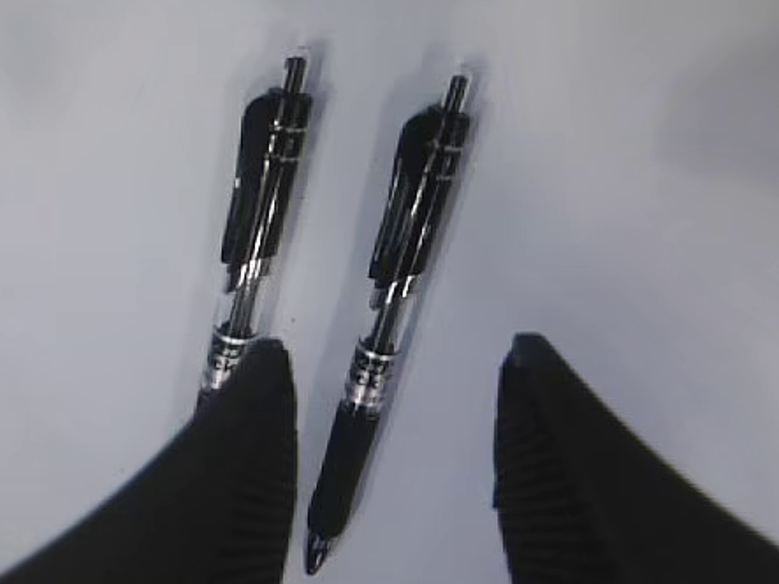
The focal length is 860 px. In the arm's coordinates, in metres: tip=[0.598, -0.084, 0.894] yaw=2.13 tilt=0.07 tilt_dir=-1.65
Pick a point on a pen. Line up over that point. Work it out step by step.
Pen: at (431, 143)
Where the gripper would land: (404, 137)
Gap right in the image ≈ 0.008 m
Gap up in the image ≈ -0.001 m
Image right, in the arm's axes = (cos(yaw), sin(yaw)) = (cos(2.13), sin(2.13)) = (-0.531, 0.848)
Image up, in the arm's axes = (-sin(yaw), cos(yaw)) = (-0.848, -0.531)
Move = gap right × image right + gap up × image up = 0.008 × (-0.531, 0.848) + (-0.001) × (-0.848, -0.531) = (-0.003, 0.007) m
Target = tip + move = (0.598, -0.084) + (-0.003, 0.007) = (0.595, -0.077) m
Length of the move = √((-0.003)² + 0.007²) = 0.008 m
Lined up before the move (within 0.02 m)? 0.008 < 0.02, so yes
